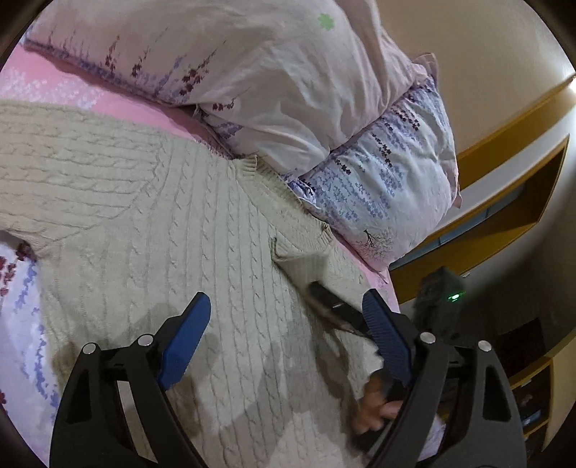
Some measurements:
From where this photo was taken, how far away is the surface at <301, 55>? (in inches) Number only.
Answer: 6.7
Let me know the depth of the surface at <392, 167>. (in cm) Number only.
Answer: 36.0
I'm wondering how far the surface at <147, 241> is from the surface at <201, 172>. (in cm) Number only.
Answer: 10.1
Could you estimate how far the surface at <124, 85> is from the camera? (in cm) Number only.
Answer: 15.3
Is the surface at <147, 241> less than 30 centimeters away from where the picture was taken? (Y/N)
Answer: Y
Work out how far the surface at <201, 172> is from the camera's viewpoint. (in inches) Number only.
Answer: 8.0
